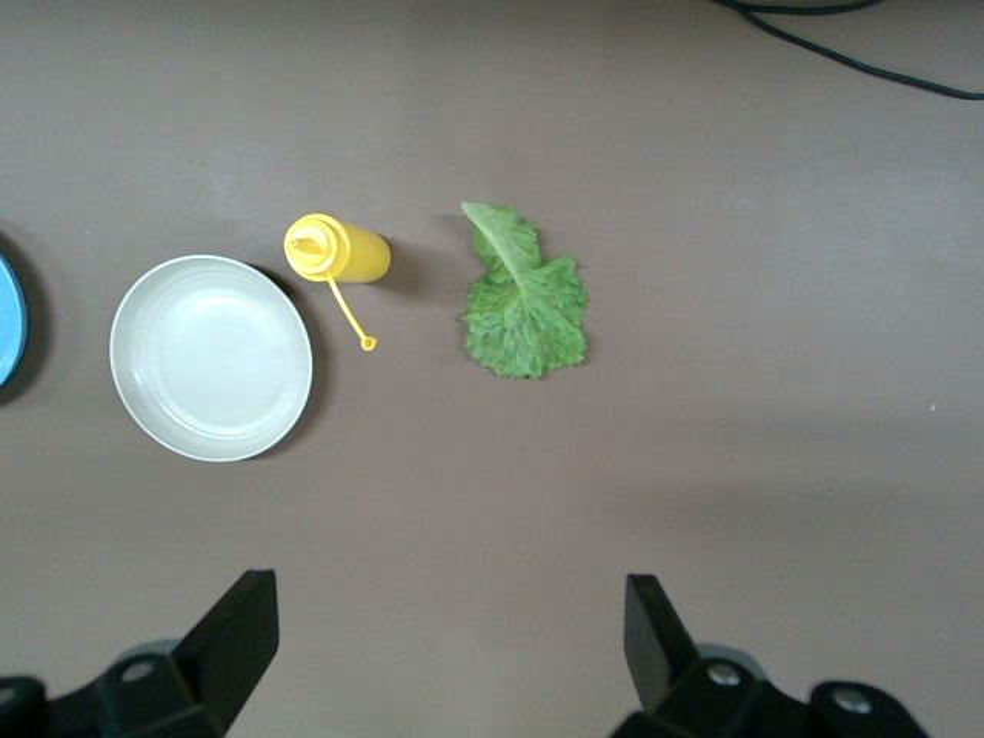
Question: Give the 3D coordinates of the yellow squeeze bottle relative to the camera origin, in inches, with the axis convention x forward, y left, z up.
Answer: 16.2, 4.6, 3.3

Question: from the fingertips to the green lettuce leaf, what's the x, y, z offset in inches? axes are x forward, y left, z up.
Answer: 14.7, -1.6, 4.8

